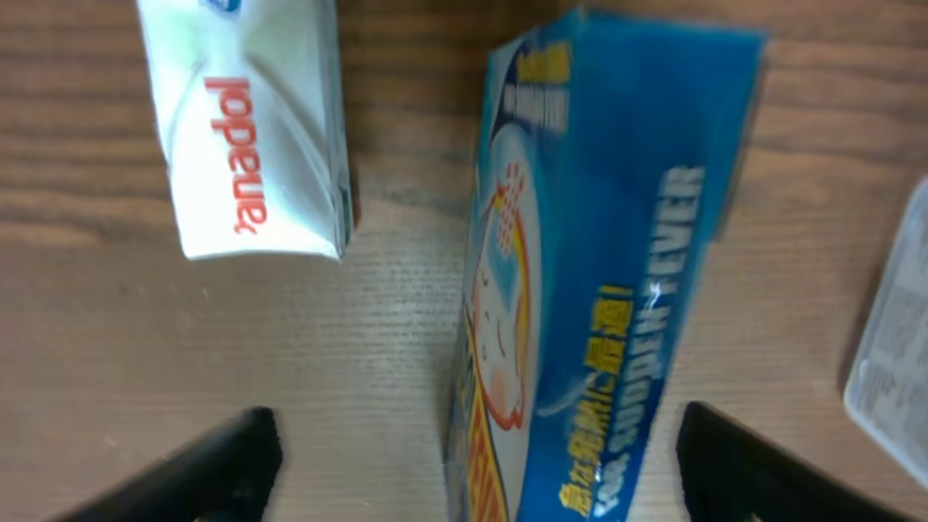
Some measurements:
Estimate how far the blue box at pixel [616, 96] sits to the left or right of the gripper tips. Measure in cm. From here, 1.9 cm to the right.
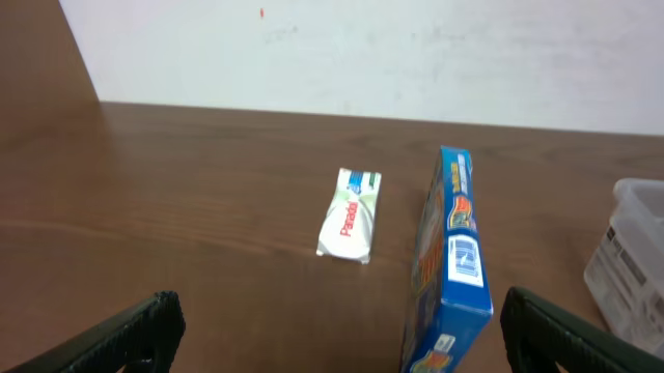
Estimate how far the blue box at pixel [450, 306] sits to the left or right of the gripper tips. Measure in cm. From here, 5.8 cm to the right.
